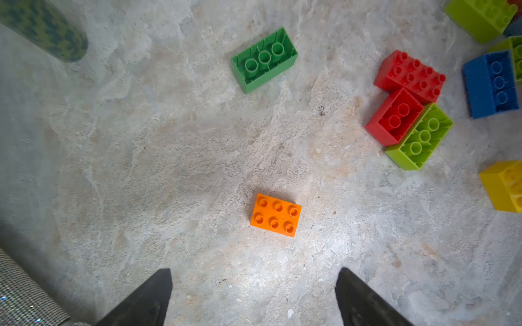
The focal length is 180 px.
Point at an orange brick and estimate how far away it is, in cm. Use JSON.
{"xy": [275, 215], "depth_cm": 18.4}
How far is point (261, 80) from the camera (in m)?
0.19
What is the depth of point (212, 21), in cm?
20.4
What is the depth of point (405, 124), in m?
0.20
